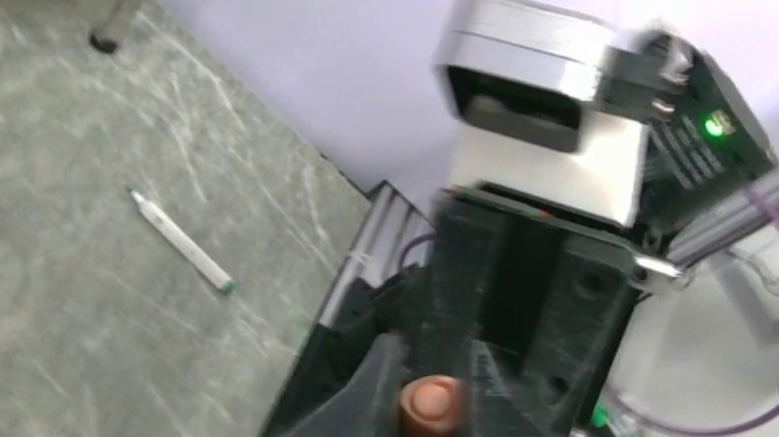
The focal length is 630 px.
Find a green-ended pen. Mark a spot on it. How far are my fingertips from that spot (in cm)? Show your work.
Where the fingertips would meet: pixel (439, 352), depth ≈ 14.9 cm
Green-ended pen: pixel (178, 239), depth ≈ 49.4 cm
Forward = object depth - fingertip depth = 49.4 - 14.9 = 34.5 cm
Right of the fingertips ≈ -22.0 cm
Down from the fingertips ≈ -4.8 cm
Distance = sqrt(forward^2 + right^2 + down^2) = sqrt(34.5^2 + (-22.0)^2 + (-4.8)^2) = 41.2 cm
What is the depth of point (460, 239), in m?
0.186
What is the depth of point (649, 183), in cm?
24.6
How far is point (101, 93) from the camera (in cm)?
52.0
